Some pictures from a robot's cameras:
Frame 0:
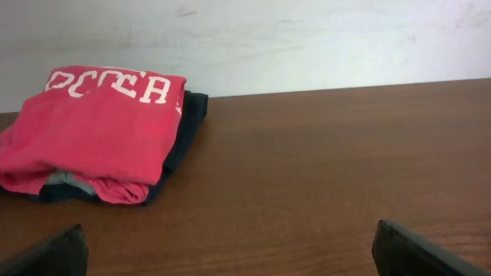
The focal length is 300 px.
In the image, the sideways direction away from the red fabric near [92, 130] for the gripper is right.
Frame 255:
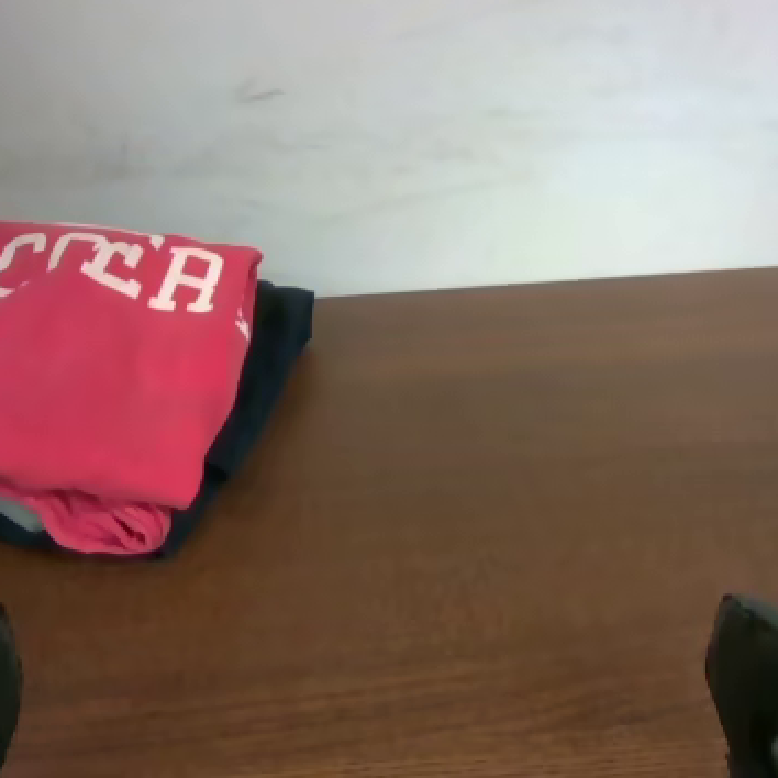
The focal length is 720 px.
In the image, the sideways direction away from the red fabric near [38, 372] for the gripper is right.
